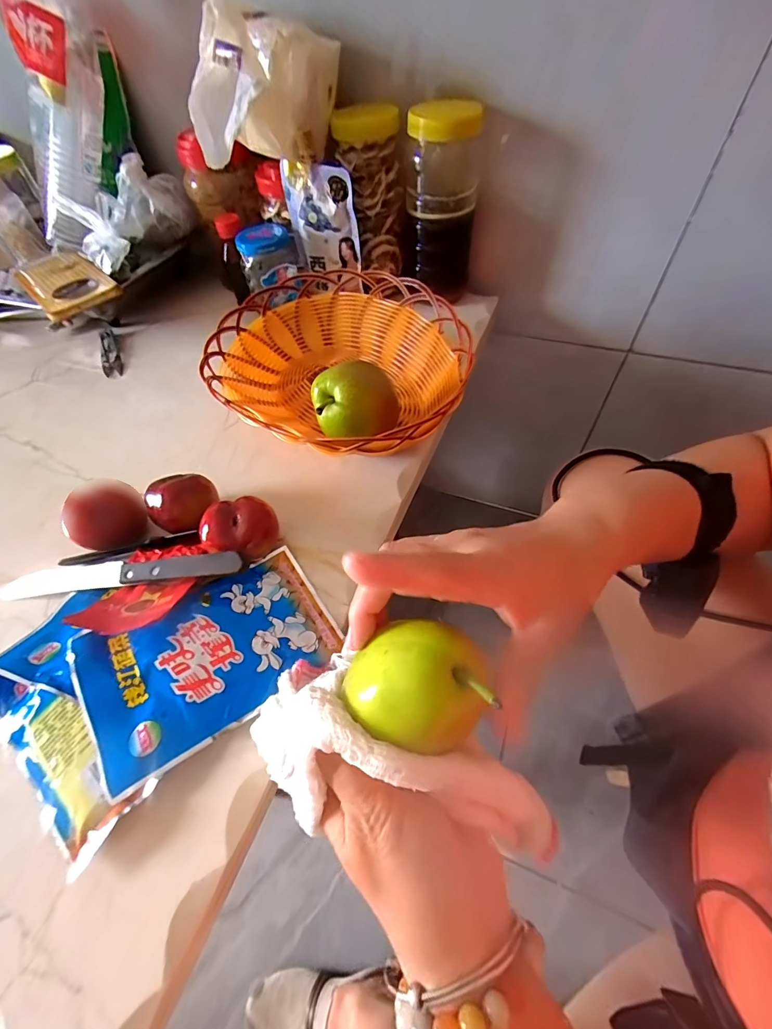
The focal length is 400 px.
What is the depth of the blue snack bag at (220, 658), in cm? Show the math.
Endpoints: (90, 728), (313, 587)
True span ~ 16.6 cm
Span in pixels = sqrt((313 - 90)**2 + (728 - 587)**2) = 264 px
Depth = focal length * true span / span in pixels = 400 * 16.6 / 264 = 25.2 cm
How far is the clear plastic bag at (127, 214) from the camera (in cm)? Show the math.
Endpoints: (81, 249), (183, 186)
True span ~ 14.3 cm
Span in pixels = sqrt((183 - 81)**2 + (249 - 186)**2) = 120 px
Depth = focal length * true span / span in pixels = 400 * 14.3 / 120 = 47.7 cm
